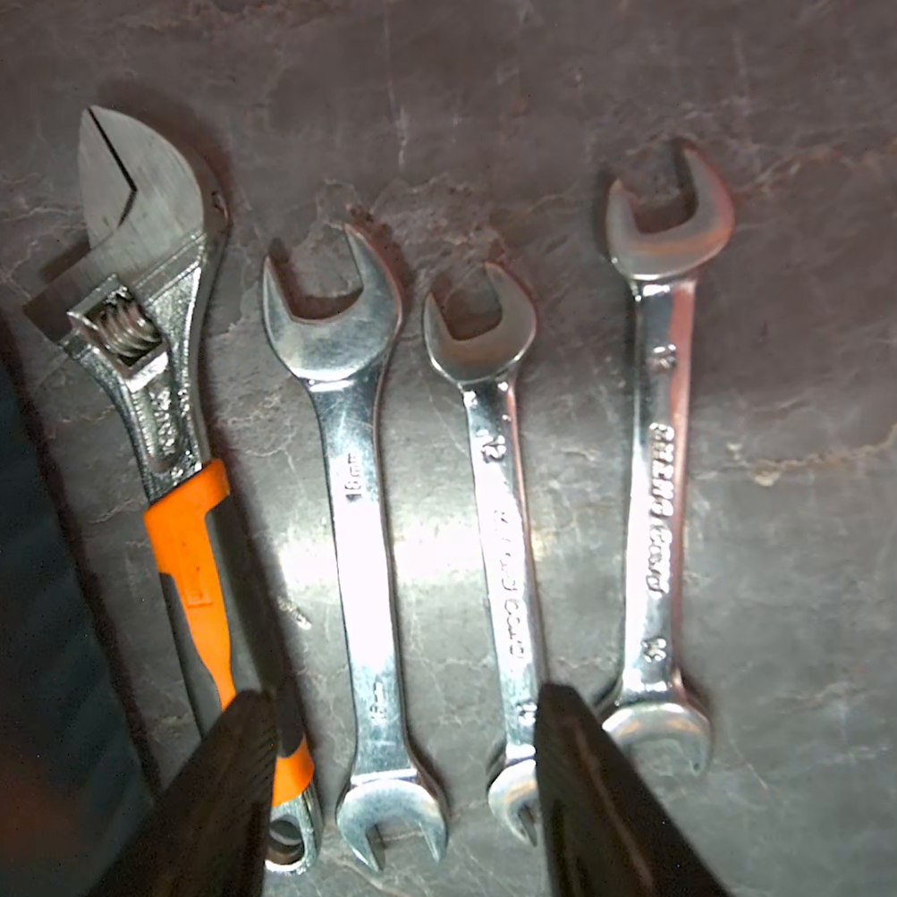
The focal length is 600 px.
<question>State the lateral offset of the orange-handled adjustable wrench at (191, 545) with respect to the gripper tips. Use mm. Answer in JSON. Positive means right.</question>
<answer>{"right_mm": -54}</answer>
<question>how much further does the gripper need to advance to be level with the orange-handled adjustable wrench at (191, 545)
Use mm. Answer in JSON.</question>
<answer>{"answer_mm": 59}</answer>
